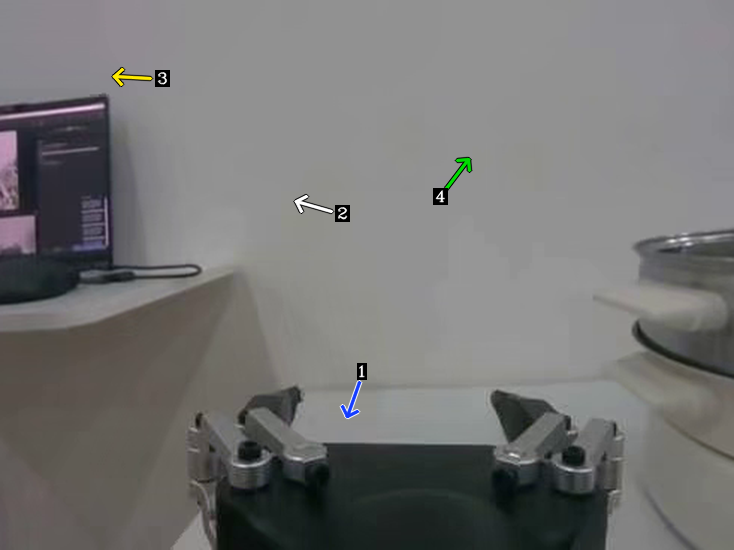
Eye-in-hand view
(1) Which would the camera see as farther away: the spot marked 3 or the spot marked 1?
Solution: spot marked 3
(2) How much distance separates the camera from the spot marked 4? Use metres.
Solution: 0.678
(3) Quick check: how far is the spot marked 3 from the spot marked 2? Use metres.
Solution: 0.339
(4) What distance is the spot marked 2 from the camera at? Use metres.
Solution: 0.721
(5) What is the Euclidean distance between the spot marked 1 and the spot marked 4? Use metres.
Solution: 0.385
